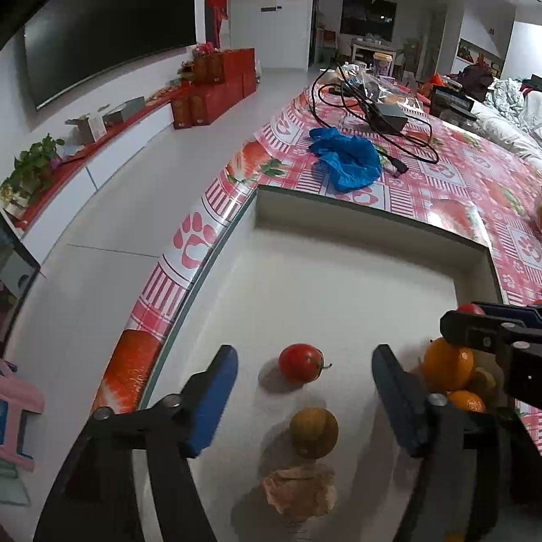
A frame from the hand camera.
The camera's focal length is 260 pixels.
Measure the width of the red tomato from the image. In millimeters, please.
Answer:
25
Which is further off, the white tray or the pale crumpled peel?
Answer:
white tray
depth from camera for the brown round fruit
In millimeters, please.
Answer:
107
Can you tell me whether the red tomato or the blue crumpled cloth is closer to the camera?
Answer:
red tomato
